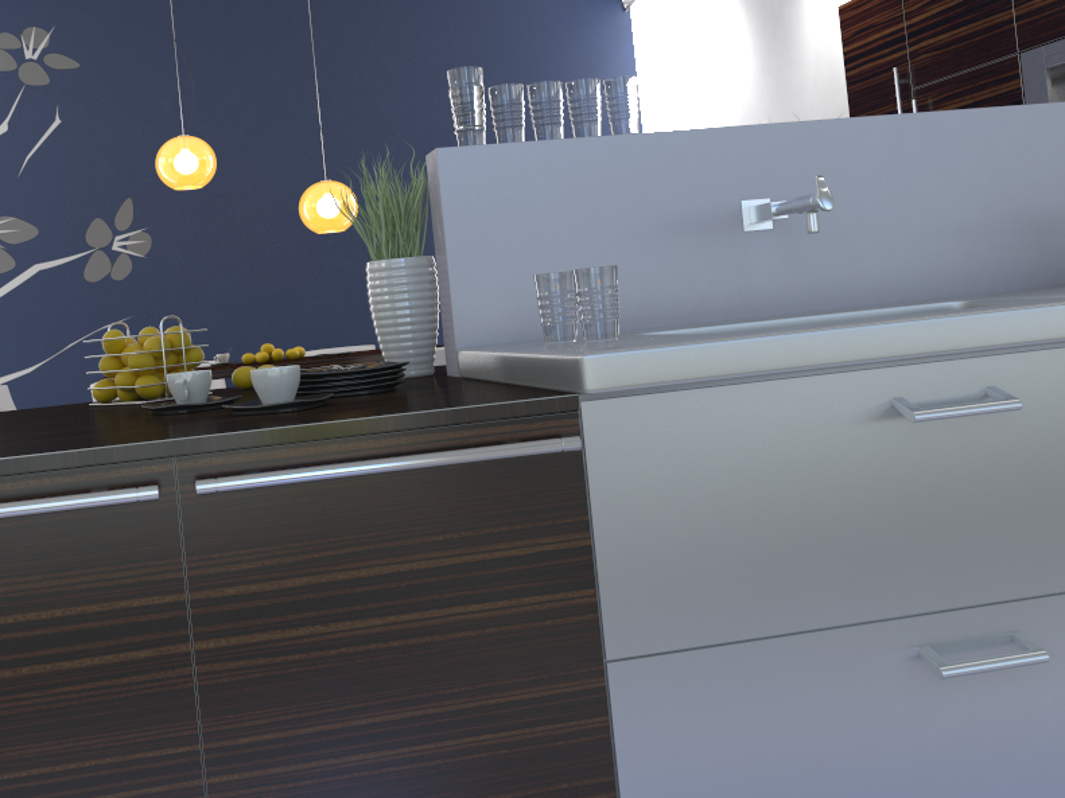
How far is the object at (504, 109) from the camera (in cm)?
239.4
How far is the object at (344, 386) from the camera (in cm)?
213.5
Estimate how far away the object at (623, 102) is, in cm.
243.4
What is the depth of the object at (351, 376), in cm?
213.6
